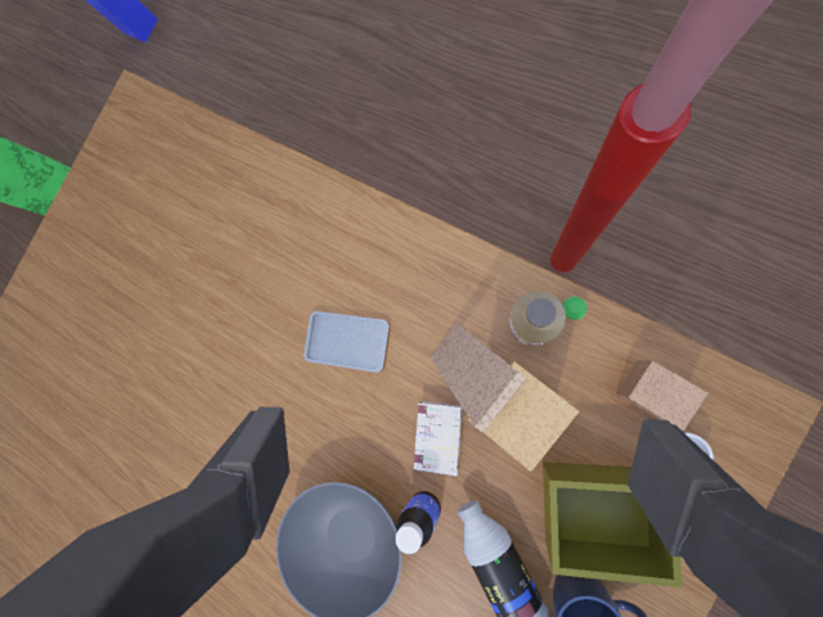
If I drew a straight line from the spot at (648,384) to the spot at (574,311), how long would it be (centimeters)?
12.3 centimetres
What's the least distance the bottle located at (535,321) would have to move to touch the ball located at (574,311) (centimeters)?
1.3 centimetres
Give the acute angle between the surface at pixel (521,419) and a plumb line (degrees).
90°
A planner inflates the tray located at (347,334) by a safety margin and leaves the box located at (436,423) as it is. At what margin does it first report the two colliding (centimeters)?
7.5 centimetres
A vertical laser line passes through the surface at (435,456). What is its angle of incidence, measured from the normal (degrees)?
0°
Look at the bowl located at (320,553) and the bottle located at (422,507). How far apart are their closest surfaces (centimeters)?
0.6 centimetres
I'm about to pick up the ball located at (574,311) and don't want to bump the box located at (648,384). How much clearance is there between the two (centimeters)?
8.9 centimetres
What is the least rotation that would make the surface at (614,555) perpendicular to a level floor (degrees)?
0°
